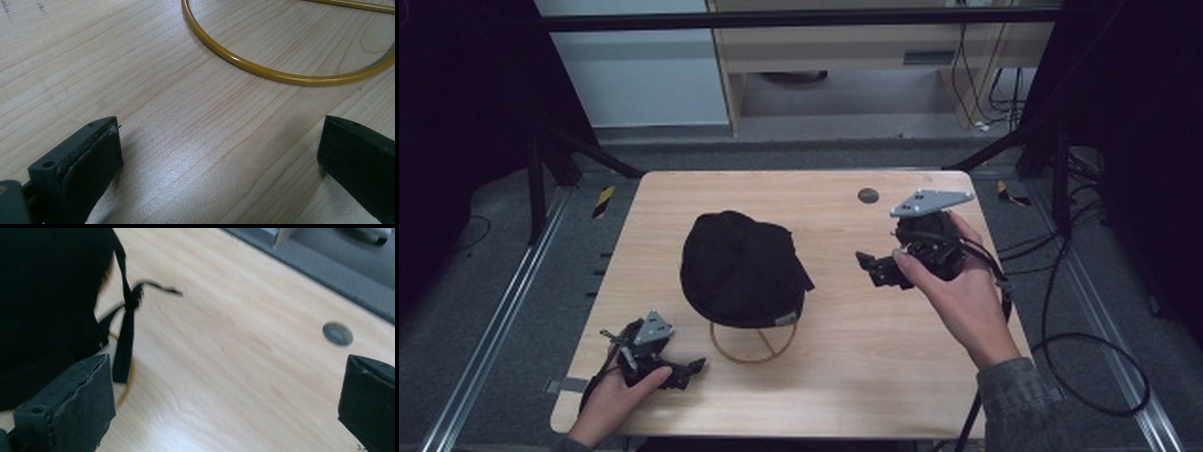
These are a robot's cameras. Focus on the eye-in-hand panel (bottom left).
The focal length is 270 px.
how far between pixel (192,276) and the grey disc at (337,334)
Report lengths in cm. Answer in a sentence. Measured in 3D, the distance from pixel (192,276) to the grey disc at (337,334) is 26.0 centimetres.
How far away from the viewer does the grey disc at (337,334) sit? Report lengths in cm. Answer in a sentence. The photo places the grey disc at (337,334) at a depth of 42.7 centimetres.
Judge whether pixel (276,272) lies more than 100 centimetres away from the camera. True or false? false
